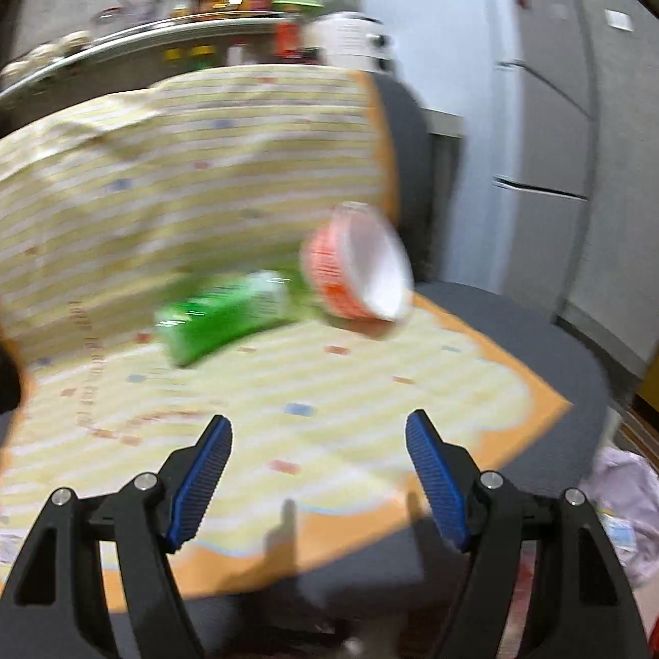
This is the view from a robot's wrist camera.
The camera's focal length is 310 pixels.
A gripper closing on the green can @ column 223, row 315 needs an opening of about 6.7 centimeters.
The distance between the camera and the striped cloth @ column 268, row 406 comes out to 26.1 centimeters.
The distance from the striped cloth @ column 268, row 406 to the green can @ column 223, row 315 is 12.5 centimeters.
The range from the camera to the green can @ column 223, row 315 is 33.0 centimeters.
